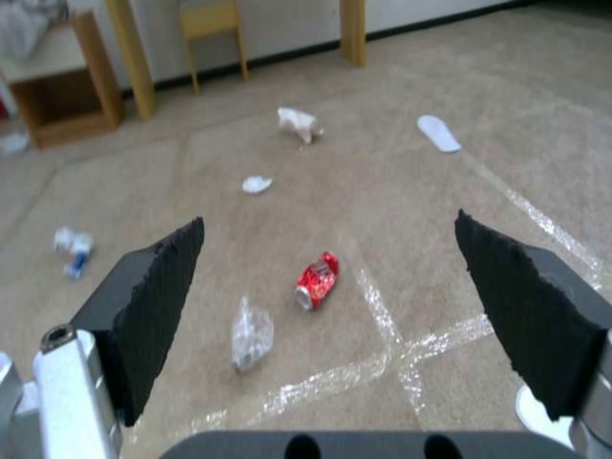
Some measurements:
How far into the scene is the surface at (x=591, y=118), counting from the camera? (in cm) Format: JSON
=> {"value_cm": 124}
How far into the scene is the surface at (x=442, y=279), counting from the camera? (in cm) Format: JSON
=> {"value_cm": 79}
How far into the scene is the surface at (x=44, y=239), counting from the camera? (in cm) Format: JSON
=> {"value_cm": 113}
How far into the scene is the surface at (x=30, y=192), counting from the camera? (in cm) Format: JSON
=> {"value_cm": 139}
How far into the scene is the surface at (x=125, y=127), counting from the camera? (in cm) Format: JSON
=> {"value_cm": 180}
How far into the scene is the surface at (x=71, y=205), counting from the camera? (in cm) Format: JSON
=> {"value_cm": 127}
